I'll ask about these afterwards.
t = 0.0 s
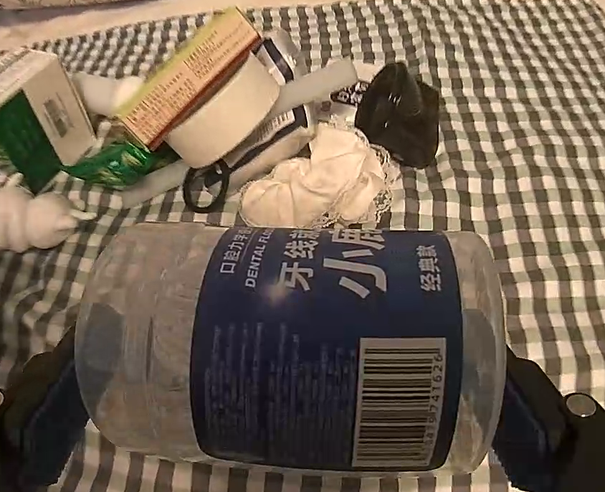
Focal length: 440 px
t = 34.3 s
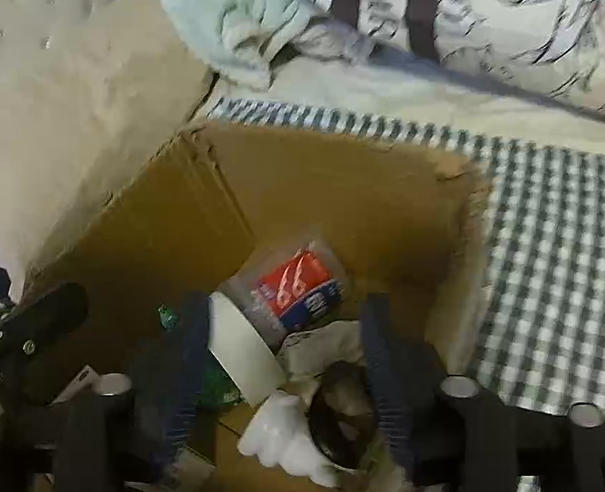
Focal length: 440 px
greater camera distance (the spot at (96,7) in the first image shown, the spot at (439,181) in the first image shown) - the spot at (96,7) in the first image shown
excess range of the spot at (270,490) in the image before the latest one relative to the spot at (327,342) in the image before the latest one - 0.112 metres
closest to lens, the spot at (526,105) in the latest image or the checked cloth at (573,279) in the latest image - the checked cloth at (573,279) in the latest image
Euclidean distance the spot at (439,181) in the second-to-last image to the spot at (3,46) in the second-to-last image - 0.603 metres
